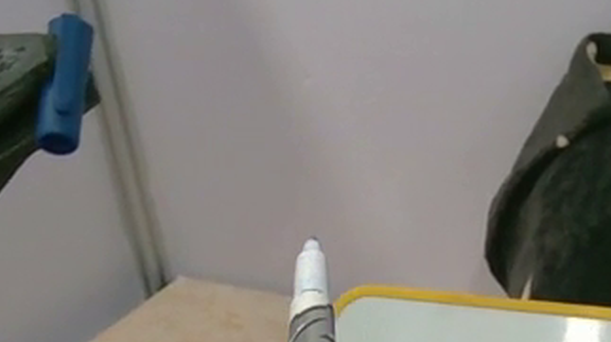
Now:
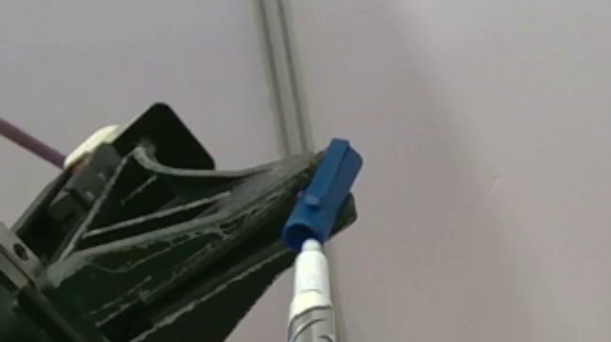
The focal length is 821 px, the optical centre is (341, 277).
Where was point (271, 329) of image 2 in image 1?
[81, 240]
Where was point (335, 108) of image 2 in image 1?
[135, 4]
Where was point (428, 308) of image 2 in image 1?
[242, 212]
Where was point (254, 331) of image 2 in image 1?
[63, 243]
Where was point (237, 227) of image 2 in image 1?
out of view
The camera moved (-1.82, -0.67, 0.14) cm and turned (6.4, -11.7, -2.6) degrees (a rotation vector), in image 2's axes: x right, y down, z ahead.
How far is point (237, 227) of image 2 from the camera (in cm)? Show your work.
Match in image 1: out of view, so can't triangulate
Estimated depth ≈ 22.6 cm
